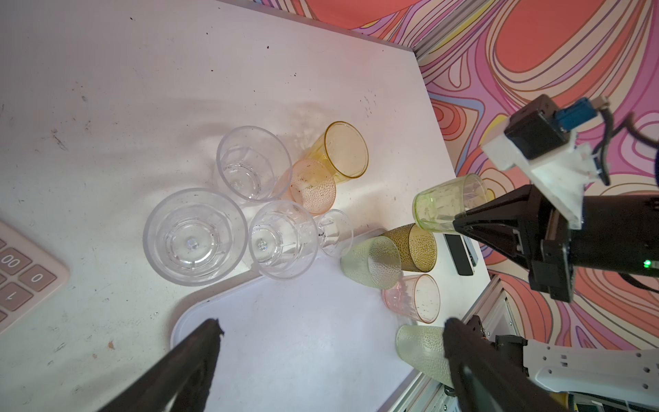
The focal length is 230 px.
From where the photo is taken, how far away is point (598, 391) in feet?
1.071

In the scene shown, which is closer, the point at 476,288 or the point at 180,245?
the point at 180,245

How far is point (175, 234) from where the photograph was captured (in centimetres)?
27.3

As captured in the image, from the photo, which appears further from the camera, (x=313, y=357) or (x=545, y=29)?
(x=545, y=29)

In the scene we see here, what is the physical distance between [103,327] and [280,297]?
0.600 ft

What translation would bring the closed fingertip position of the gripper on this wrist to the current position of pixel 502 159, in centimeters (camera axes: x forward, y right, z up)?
(9.2, 14.0, 8.3)

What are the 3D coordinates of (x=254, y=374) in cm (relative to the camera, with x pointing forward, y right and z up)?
(28.7, -9.6, -20.0)

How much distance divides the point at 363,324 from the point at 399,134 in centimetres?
41.9

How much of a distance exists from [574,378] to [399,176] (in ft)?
1.365

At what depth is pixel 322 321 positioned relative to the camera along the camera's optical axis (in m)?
0.354

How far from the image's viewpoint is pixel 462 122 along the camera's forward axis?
71.9 cm

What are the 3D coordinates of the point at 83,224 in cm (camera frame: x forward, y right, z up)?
(23.0, -24.9, -2.1)

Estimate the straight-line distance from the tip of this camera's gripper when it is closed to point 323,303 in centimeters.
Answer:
28.5

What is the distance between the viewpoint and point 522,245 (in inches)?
8.48

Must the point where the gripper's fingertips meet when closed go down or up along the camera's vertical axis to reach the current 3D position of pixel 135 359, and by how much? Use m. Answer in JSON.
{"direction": "down", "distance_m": 0.097}

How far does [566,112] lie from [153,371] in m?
0.254

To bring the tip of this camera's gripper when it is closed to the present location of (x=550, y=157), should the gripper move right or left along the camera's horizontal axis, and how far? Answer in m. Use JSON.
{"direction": "right", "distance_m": 0.159}

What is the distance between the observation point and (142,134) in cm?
27.5

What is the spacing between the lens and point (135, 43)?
0.290 metres

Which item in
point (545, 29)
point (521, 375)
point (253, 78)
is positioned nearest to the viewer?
point (521, 375)

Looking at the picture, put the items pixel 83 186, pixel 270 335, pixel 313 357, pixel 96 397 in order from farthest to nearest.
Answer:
pixel 313 357
pixel 270 335
pixel 83 186
pixel 96 397

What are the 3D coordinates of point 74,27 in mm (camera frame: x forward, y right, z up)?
(259, -290, 185)

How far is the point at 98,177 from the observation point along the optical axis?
0.245 metres

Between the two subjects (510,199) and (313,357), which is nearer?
(510,199)

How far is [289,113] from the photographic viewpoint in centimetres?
40.2

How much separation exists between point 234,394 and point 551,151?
1.257ft

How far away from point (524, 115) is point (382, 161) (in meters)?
0.353
